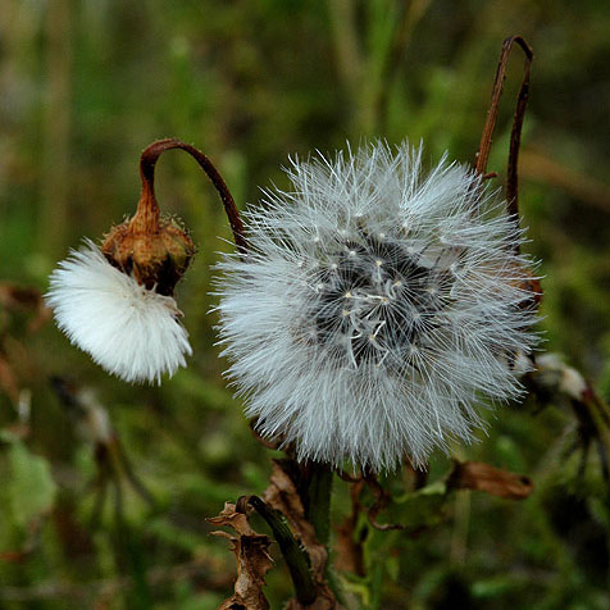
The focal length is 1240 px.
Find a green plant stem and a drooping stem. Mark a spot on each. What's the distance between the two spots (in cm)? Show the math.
Green plant stem: pixel (288, 551), depth ≈ 14.3 cm
Drooping stem: pixel (515, 121), depth ≈ 14.9 cm
Difference in the image plane ≈ 5.7 cm
Depth difference = 14.9 − 14.3 = 0.6 cm
Distance = √(difference in the image plane² + depth difference²) = √(5.7² + 0.6²) = 5.7 cm
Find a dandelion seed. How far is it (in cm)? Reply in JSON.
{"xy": [388, 317], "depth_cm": 14.1}
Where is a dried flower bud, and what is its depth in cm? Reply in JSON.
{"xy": [150, 246], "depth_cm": 13.9}
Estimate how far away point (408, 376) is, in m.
0.141
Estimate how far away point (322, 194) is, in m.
0.145
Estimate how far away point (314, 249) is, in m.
0.143
